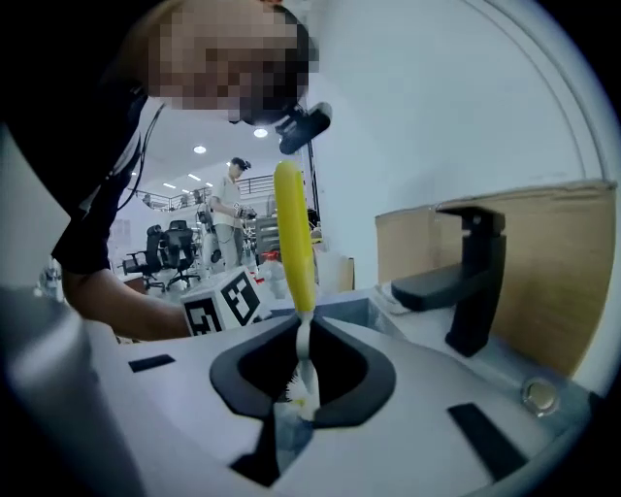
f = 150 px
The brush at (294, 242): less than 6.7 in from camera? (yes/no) Yes.
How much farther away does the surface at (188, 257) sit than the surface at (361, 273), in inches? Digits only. 56
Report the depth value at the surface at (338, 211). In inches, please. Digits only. 48
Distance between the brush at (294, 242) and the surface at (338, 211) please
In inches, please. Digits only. 47
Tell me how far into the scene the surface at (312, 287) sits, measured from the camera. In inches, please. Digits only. 4
